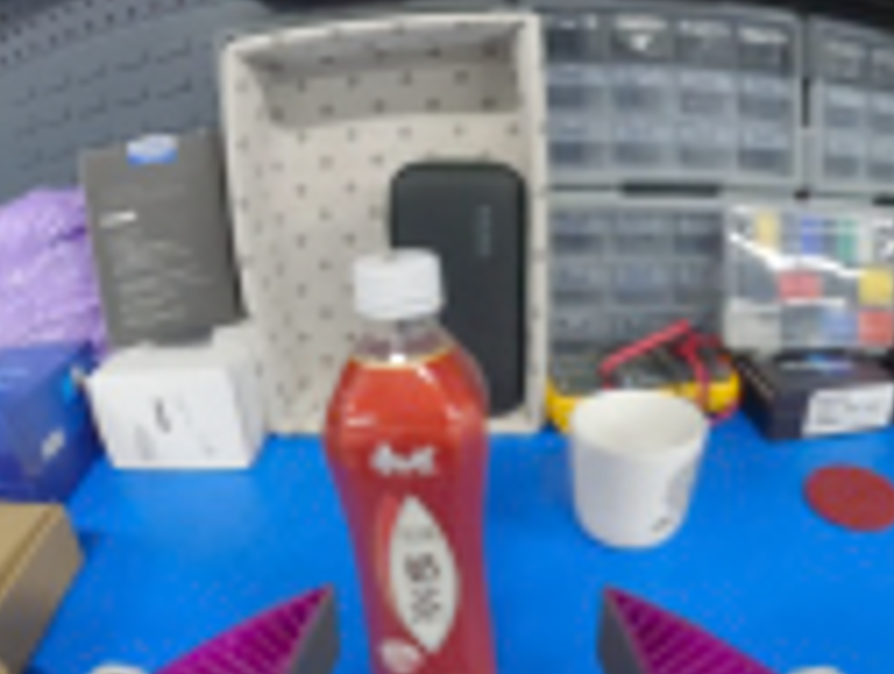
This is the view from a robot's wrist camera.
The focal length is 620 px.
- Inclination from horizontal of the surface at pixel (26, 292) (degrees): 86
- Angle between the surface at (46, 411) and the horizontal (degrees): 89
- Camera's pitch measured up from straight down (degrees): 70
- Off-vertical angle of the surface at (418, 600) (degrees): 1
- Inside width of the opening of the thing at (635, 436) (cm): 7.7
